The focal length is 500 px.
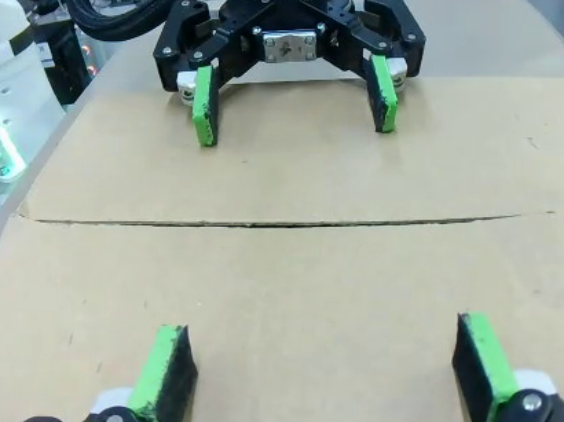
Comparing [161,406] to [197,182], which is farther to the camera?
[197,182]

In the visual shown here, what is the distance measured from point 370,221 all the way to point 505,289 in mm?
57

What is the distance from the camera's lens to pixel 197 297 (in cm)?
16.8

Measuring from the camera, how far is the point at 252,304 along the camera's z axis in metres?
0.164

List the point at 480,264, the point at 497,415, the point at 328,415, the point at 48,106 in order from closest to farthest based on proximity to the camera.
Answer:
1. the point at 497,415
2. the point at 328,415
3. the point at 480,264
4. the point at 48,106

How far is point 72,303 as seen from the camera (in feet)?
0.558

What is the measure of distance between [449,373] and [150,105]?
253 mm

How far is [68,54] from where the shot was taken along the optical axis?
6.581 ft

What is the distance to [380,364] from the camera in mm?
142

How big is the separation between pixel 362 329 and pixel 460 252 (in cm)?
4.8

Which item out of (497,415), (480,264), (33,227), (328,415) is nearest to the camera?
(497,415)

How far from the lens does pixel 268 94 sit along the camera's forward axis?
0.319m

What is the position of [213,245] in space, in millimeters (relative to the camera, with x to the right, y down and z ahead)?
(-26, 13, 186)

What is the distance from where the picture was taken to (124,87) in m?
0.541

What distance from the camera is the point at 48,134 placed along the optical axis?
0.665 metres

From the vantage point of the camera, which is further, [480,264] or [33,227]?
[33,227]

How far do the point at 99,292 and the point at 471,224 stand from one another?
5.56 inches

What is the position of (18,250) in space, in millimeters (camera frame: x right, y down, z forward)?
(-113, 18, 193)

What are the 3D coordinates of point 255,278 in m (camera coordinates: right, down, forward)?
(-0.009, 0.024, 0.172)

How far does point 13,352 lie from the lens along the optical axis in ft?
0.506

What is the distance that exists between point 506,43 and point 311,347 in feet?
1.785

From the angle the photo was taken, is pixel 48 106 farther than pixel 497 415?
Yes

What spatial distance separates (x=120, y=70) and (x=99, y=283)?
0.469 metres
